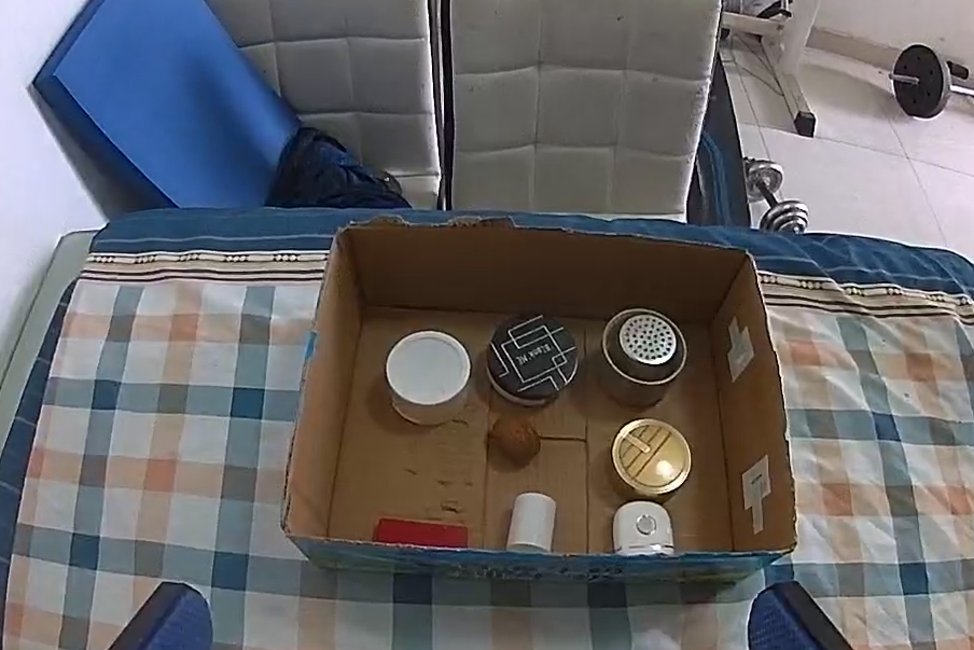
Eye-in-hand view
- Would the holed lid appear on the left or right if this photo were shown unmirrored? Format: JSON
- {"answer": "right"}
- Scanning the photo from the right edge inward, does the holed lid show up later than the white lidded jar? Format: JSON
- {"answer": "no"}
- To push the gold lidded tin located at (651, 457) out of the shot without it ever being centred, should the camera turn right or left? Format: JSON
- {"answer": "left"}
